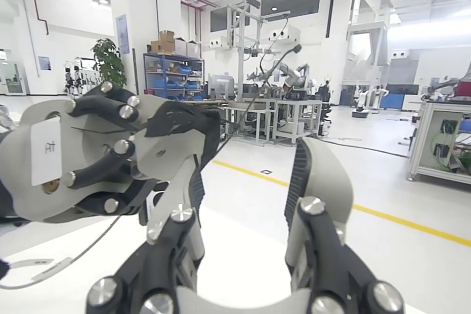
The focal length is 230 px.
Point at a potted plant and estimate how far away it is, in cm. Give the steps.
Pixel: (106, 54)
Edges: (97, 67), (121, 60)
Apparent size = √((121 − 97)² + (67 − 60)²) = 25 px
Real size ≈ 48.2 cm
Depth = focal length × real size / apparent size = 230 × 48.2 / 25 = 443.4 cm
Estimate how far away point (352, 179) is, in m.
2.659
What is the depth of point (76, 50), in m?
5.874
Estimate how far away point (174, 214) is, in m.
0.085
